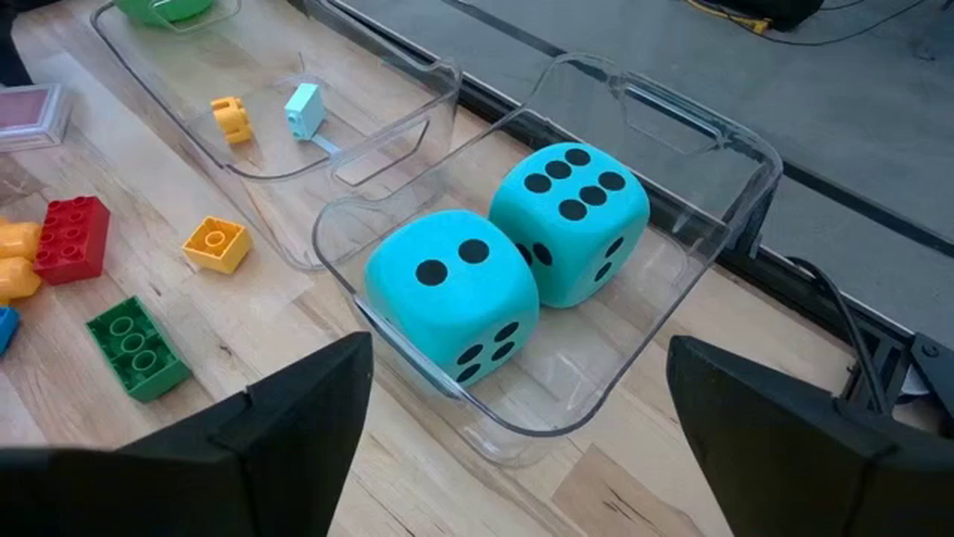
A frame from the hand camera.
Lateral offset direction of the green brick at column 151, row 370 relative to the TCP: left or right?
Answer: left
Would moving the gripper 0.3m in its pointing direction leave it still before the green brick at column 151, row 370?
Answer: No.
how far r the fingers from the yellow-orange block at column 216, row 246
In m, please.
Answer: 0.312
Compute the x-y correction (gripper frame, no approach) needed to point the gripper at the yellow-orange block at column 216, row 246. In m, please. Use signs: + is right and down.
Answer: (-0.199, 0.051)
